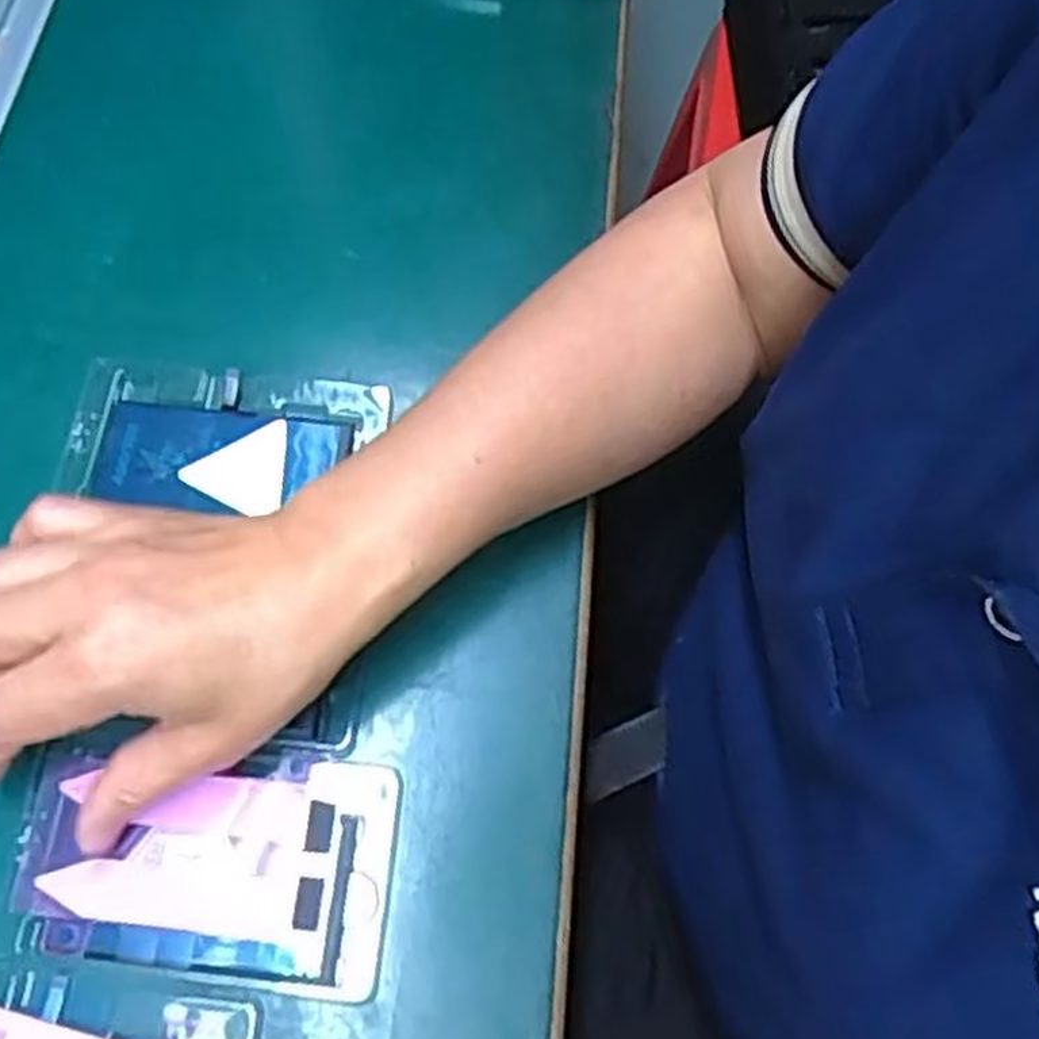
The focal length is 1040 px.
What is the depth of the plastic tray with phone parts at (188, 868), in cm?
35.1
